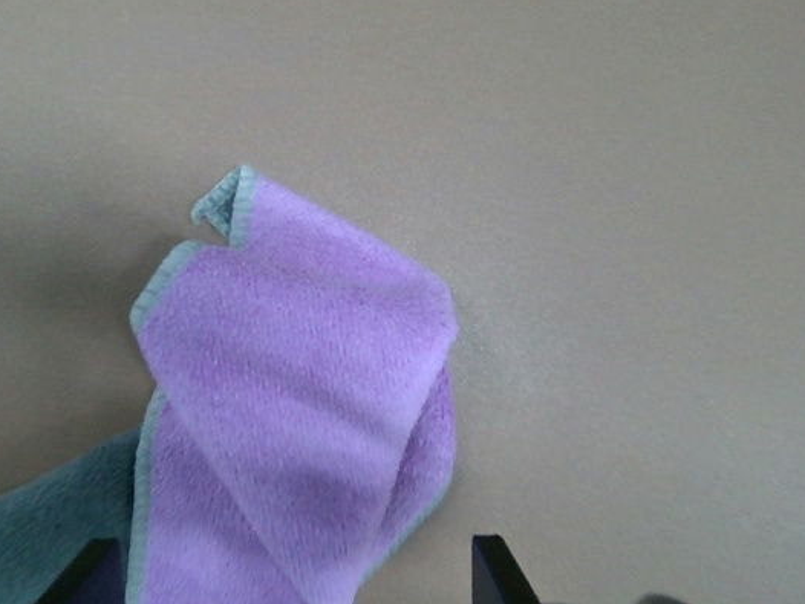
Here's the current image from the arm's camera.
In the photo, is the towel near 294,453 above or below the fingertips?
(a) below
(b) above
b
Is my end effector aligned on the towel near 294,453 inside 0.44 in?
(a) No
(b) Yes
a
